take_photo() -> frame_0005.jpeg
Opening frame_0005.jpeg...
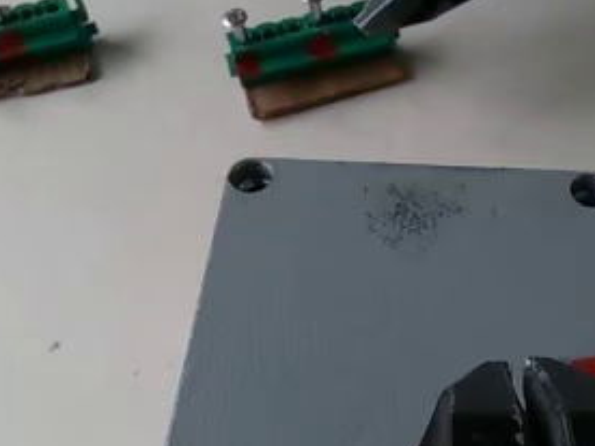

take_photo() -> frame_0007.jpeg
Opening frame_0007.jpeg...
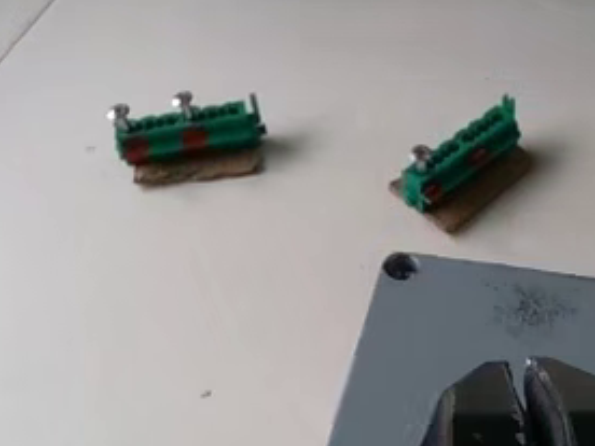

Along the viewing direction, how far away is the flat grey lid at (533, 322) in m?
about 0.172 m

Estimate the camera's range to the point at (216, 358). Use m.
about 0.250 m

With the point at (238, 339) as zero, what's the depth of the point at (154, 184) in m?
about 0.050 m

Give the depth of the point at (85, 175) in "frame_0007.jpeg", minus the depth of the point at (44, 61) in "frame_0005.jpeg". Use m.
0.043 m

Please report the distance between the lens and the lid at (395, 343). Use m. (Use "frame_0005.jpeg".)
about 0.137 m

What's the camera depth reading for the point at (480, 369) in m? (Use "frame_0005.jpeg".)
about 0.090 m

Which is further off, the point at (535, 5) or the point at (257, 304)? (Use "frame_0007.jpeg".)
the point at (535, 5)

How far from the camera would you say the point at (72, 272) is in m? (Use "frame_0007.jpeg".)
about 0.282 m

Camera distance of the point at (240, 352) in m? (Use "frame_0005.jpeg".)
about 0.139 m

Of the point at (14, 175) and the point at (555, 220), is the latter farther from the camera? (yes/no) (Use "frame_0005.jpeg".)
no

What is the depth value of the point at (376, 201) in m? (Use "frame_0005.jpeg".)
about 0.155 m

